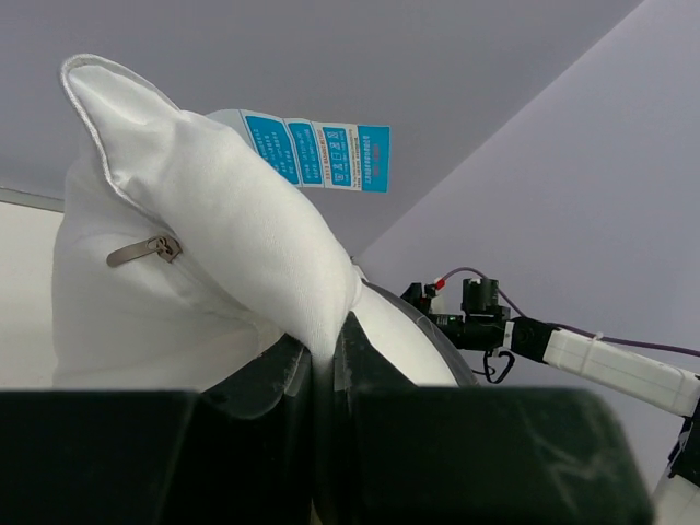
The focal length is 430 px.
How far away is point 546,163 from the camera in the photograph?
2.981 ft

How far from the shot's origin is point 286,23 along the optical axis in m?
0.49

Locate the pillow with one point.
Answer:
(198, 252)

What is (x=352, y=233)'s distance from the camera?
1015 millimetres

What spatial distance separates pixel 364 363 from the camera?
0.09 m

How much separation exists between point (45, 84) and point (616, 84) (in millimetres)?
966

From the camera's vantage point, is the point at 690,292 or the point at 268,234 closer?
the point at 268,234

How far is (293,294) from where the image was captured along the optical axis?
128 millimetres

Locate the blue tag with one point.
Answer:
(318, 153)

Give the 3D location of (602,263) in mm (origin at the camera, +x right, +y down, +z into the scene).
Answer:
(512, -13, 846)

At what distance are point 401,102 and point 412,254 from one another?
431 mm

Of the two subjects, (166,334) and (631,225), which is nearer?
(166,334)

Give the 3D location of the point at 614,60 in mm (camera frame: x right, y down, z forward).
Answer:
(544, -423, 856)

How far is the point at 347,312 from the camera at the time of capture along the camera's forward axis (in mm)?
134

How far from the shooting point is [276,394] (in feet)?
0.25

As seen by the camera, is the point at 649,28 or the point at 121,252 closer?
the point at 121,252

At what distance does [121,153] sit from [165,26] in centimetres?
35.5

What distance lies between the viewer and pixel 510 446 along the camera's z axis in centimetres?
3.1

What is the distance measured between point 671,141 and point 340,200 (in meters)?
0.64
